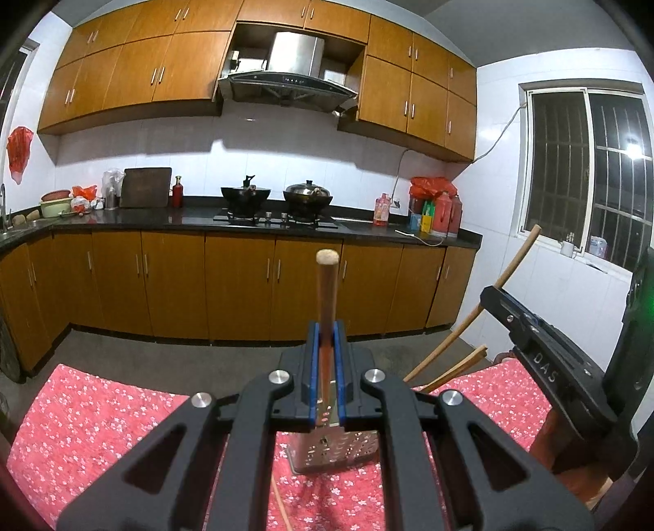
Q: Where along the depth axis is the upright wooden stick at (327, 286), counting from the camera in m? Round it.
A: approx. 0.1 m
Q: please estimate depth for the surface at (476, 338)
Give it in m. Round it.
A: approx. 1.7 m
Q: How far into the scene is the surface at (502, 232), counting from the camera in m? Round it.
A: approx. 1.5 m
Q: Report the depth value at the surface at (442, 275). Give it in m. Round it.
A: approx. 1.7 m
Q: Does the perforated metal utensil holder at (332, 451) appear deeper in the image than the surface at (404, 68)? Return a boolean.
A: false
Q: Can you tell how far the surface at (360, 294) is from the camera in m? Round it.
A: approx. 1.6 m
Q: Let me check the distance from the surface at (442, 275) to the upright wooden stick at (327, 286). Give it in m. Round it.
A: approx. 1.8 m
